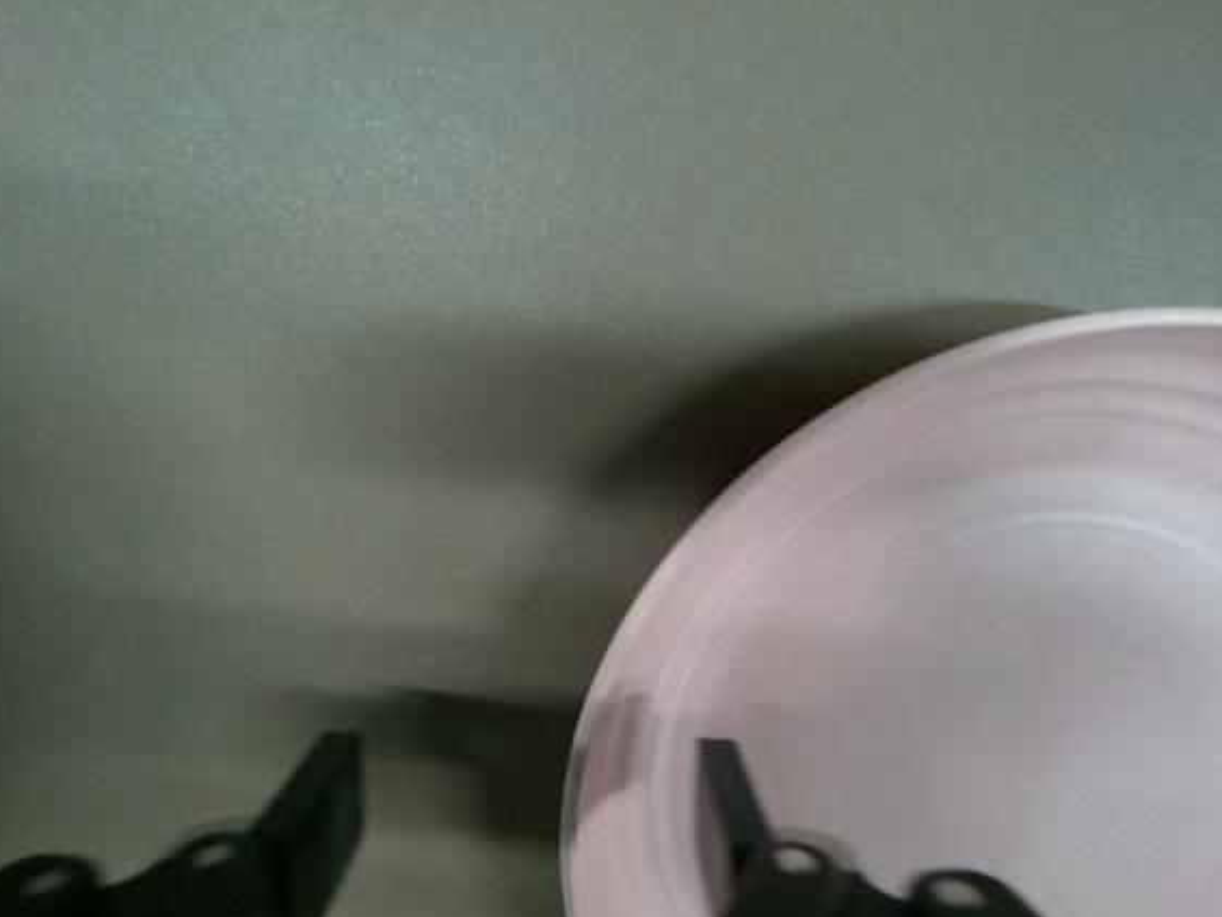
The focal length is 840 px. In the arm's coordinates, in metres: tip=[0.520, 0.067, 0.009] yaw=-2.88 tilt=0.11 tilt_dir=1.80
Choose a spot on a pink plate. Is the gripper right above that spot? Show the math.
Pink plate: at (970, 617)
Spot straight below the gripper: (530, 776)
Error right in the picture: about 0.088 m
Error up in the picture: about 0.034 m
Picture right, in the arm's axes = (cos(yaw), sin(yaw)) = (cos(-2.88), sin(-2.88)) = (-0.966, -0.259)
Picture up, in the arm's axes = (-sin(yaw), cos(yaw)) = (0.259, -0.966)
Move = error right * picture right + error up * picture up = 0.088 * (-0.966, -0.259) + 0.034 * (0.259, -0.966) = (-0.076, -0.056) m
Goal = tip + move = (0.520, 0.067) + (-0.076, -0.056) = (0.444, 0.011) m
Distance to move = sqrt((-0.076)^2 + (-0.056)^2) = 0.094 m
Lined up (within 0.02 m)? 0.094 >= 0.02, so no
